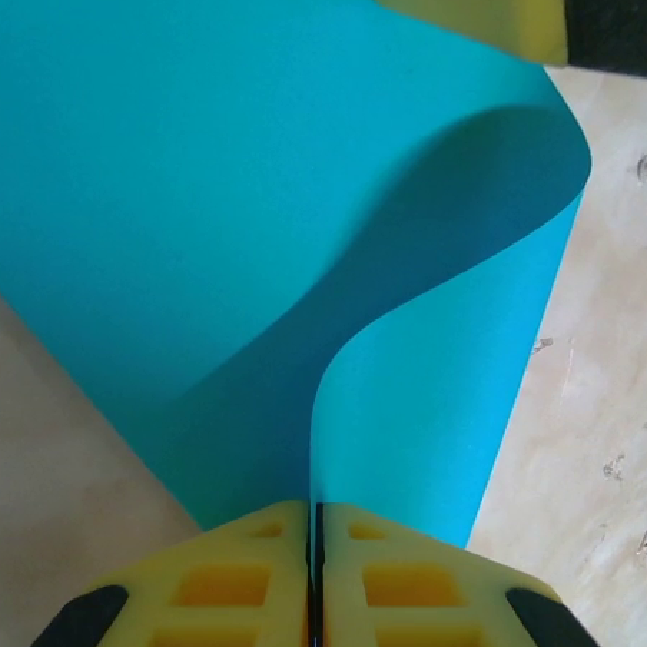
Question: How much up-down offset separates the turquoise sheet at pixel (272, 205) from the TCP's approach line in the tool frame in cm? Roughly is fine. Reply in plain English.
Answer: The TCP, moving up or down in the tool frame to center on the turquoise sheet, needs to go 5 centimetres up.

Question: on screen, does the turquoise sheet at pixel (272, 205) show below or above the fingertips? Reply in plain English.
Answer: In the image, the turquoise sheet at pixel (272, 205) is above the fingertips.

